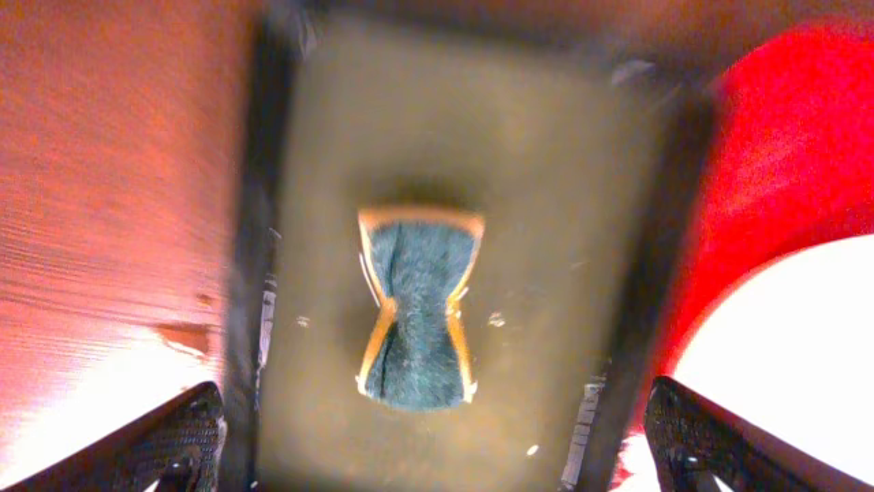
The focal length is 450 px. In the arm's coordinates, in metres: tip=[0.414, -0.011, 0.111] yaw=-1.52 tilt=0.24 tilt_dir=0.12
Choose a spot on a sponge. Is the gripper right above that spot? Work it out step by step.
Sponge: pixel (419, 241)
Going straight down, the gripper lands at: (440, 275)
Error right in the image ≈ -0.009 m
Error up in the image ≈ 0.014 m
Image right, in the arm's axes = (cos(yaw), sin(yaw)) = (cos(-1.52), sin(-1.52)) = (0.051, -0.999)
Image up, in the arm's axes = (-sin(yaw), cos(yaw)) = (0.999, 0.051)
Move = error right × image right + error up × image up = -0.009 × (0.051, -0.999) + 0.014 × (0.999, 0.051) = (0.014, 0.010) m
New position = tip + move = (0.414, -0.011) + (0.014, 0.010) = (0.428, -0.001) m
Length of the move = √(0.014² + 0.010²) = 0.017 m
Lined up (within 0.02 m)? 0.017 < 0.02, so yes
